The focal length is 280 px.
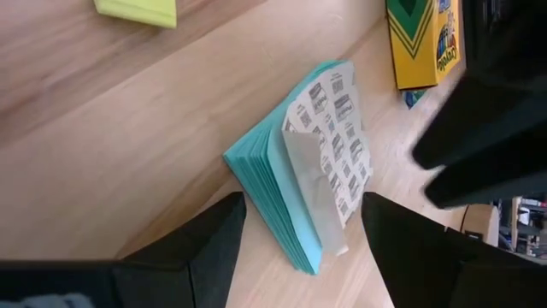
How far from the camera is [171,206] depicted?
0.09m

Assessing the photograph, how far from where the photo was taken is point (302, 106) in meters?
0.12

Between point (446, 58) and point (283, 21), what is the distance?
0.489 ft

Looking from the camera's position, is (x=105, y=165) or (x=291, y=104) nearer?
(x=105, y=165)

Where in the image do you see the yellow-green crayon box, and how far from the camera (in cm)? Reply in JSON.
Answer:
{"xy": [423, 43], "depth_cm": 18.4}

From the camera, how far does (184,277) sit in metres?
0.06

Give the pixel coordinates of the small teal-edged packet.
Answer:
[312, 183]

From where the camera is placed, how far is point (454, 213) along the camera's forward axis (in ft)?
1.23

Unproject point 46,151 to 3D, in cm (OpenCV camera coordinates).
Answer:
(-5.8, -0.1, 6.9)

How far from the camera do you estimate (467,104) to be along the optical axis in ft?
0.30

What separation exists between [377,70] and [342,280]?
0.461ft

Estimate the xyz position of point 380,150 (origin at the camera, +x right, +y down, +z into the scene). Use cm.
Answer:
(7.7, -0.4, 20.1)

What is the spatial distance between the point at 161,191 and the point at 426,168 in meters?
0.09

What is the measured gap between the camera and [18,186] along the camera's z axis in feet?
0.22

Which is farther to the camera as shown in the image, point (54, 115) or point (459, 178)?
point (459, 178)

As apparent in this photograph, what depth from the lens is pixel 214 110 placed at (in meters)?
0.10

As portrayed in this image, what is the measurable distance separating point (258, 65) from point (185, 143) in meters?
0.04

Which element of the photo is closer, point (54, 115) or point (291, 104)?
point (54, 115)

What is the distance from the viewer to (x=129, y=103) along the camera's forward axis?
82 millimetres
